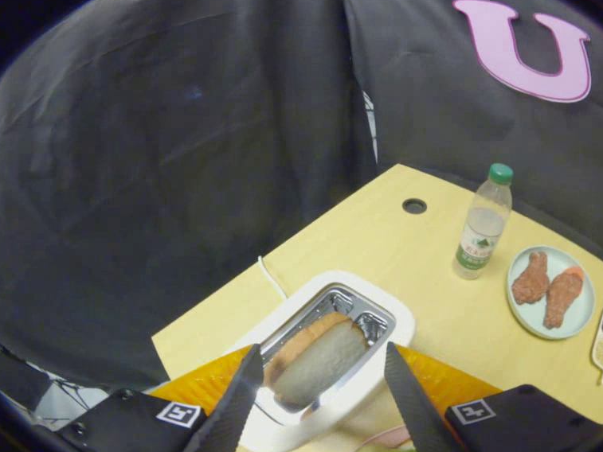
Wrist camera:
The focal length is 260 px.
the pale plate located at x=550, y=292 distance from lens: 27.2 cm
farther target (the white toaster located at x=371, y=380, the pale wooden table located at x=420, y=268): The pale wooden table
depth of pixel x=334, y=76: 59.7 cm
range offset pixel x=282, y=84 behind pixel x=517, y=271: 23.7 cm
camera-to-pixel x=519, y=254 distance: 33.8 cm
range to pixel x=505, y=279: 34.4 cm
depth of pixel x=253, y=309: 43.8 cm
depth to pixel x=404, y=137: 66.2 cm
